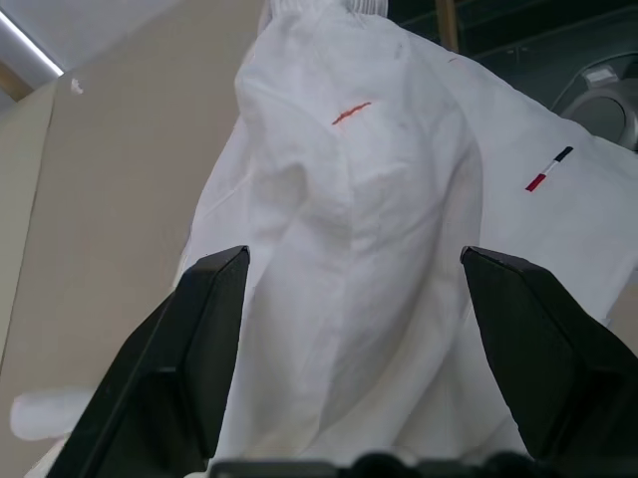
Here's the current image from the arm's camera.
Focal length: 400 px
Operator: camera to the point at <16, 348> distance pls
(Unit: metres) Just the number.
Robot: 0.308
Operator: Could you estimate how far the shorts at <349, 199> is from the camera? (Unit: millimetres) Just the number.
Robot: 92
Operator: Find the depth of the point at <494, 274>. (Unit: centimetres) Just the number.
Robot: 8.9
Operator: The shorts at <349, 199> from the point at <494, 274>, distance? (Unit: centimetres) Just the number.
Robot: 3.7
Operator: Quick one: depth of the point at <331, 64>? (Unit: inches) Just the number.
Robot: 5.0
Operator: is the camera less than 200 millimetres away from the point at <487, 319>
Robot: yes
